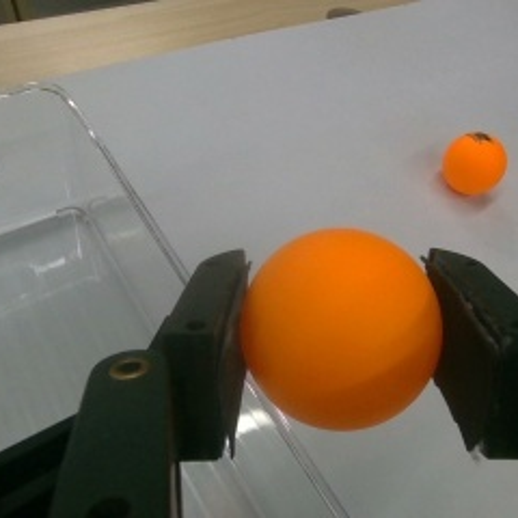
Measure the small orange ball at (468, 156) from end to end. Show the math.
Real size ≈ 3.7 cm
Edges: (453, 141), (494, 183)
Size in pixels = sqrt((494 - 453)^2 + (183 - 141)^2) = 59 px
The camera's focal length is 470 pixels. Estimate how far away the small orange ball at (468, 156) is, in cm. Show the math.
Distance from the camera = focal length * real size / size in pixels = 470 * 3.7 / 59 = 29.5 cm
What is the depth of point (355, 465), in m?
0.204
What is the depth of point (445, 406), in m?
0.227
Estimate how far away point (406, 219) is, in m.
0.295
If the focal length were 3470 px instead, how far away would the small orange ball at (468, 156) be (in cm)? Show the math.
Distance from the camera = focal length * real size / size in pixels = 3470 * 3.7 / 59 = 217.6 cm
